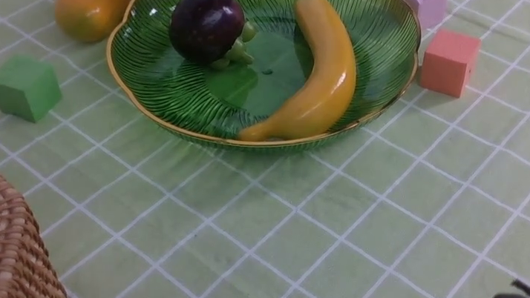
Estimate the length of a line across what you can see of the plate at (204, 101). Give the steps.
Real size: about 24.1 cm
Edges: (108, 38), (417, 66)
Size in the image = sqrt((417 - 108)^2 + (66 - 38)^2) = 310 px
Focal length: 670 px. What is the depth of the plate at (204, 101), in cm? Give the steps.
Distance from the camera = focal length * real size / size in the image = 670 * 24.1 / 310 = 52.1 cm
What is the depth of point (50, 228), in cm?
46.2
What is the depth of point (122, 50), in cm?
53.6
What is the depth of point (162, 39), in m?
0.570
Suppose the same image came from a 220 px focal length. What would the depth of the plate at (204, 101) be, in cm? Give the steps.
Distance from the camera = focal length * real size / size in the image = 220 * 24.1 / 310 = 17.1 cm
